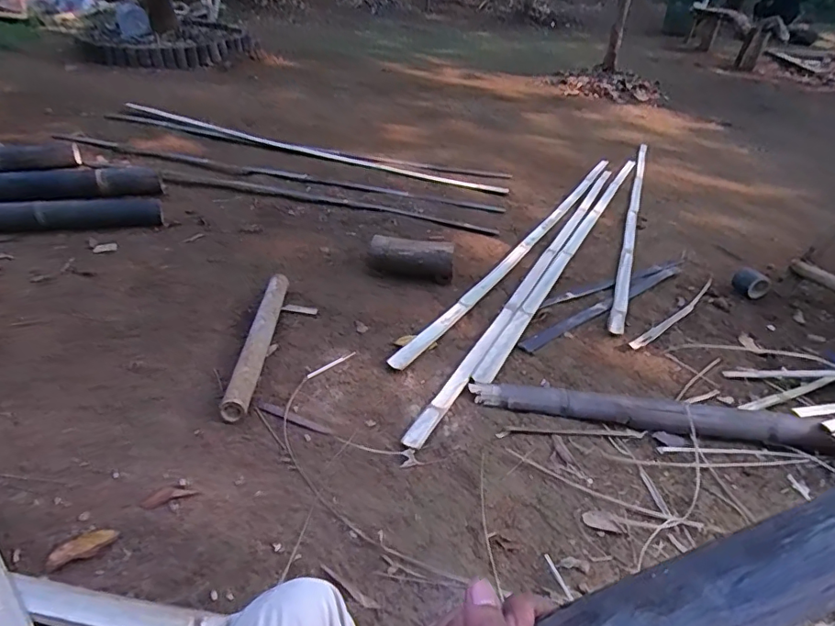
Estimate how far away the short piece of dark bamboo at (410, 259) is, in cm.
177.8
